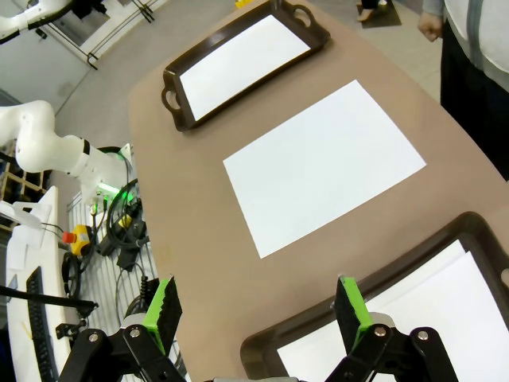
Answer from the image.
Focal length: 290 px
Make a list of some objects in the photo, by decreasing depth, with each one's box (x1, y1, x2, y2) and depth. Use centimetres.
black keyboard: [26, 267, 58, 382], 70.6 cm
white paper sheet: [181, 15, 309, 120], 61.3 cm
brown tray: [161, 0, 330, 131], 60.1 cm
white paper sheet: [224, 81, 425, 258], 44.7 cm
brown tray: [240, 212, 509, 380], 37.2 cm
white paper sheet: [278, 242, 509, 382], 30.1 cm

